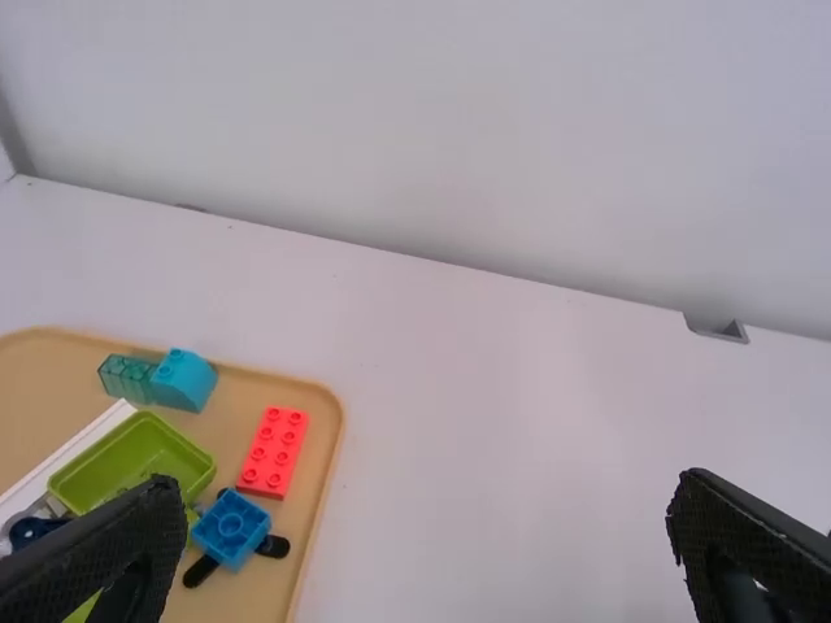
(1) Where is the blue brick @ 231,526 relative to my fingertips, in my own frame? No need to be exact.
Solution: 11 centimetres left; 17 centimetres down; 14 centimetres forward.
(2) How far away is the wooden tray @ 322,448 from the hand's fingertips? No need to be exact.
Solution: 29 centimetres.
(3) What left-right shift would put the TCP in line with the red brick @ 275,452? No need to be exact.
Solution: 10 centimetres left.
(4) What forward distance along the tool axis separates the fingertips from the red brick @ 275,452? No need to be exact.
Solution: 20 centimetres.
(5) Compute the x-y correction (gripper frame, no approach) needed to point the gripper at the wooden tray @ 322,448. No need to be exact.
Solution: 8 centimetres left; 17 centimetres down.
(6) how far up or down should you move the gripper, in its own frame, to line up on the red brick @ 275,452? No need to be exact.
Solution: 16 centimetres down.
